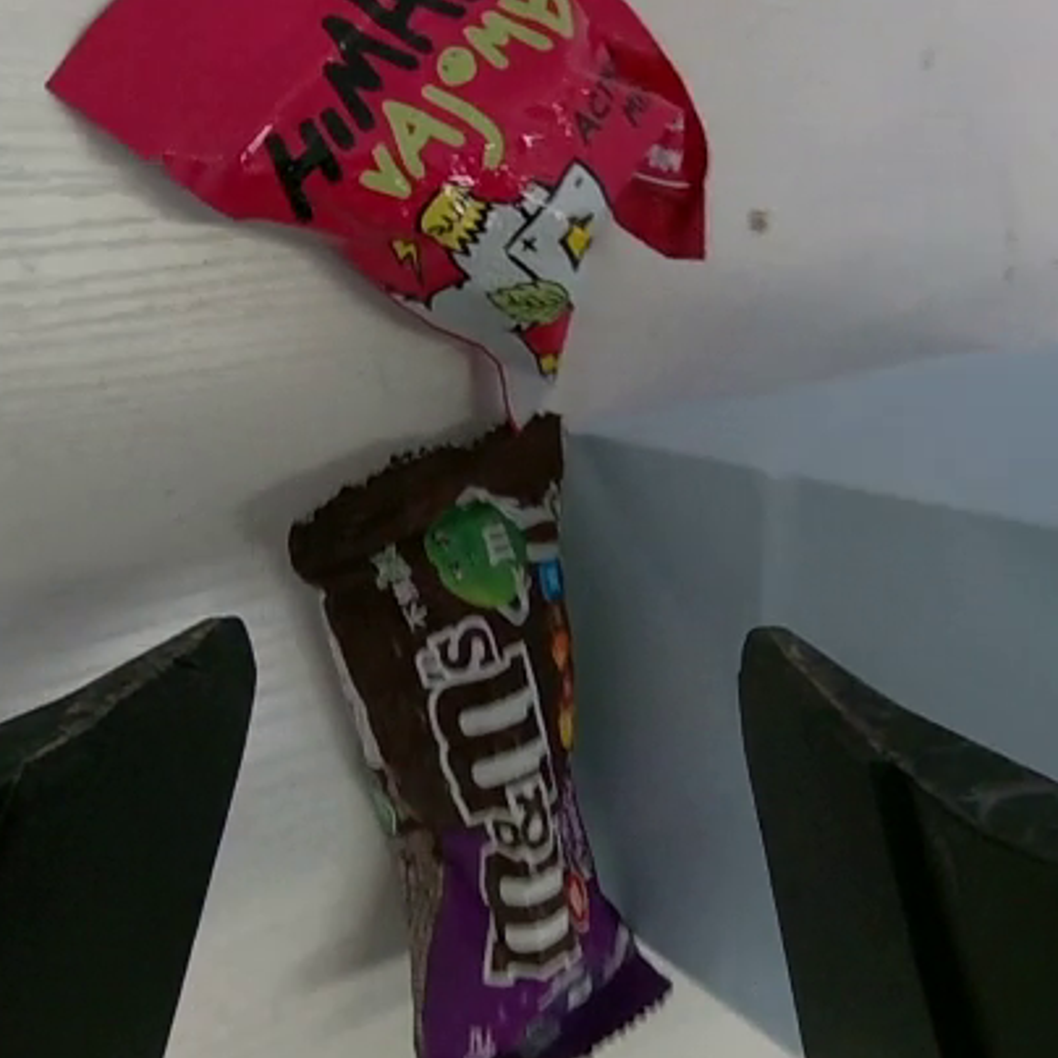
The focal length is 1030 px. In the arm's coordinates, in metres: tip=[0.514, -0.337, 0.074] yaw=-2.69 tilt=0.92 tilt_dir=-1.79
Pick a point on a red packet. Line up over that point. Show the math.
Red packet: pixel (417, 77)
Going straight down, the gripper lands at: (380, 600)
Error right in the picture ≈ 0.003 m
Error up in the picture ≈ 0.082 m
Picture right, in the arm's axes = (cos(yaw), sin(yaw)) = (cos(-2.69), sin(-2.69)) = (-0.900, -0.436)
Picture up, in the arm's axes = (-sin(yaw), cos(yaw)) = (0.436, -0.900)
Move = error right · picture right + error up · picture up = 0.003 · (-0.900, -0.436) + 0.082 · (0.436, -0.900) = (0.033, -0.075) m
New position = tip + move = (0.514, -0.337) + (0.033, -0.075) = (0.547, -0.412) m
Length of the move = √(0.033² + (-0.075)²) = 0.082 m
Lined up to begin with (within 0.02 m)? 0.082 ≥ 0.02, so no
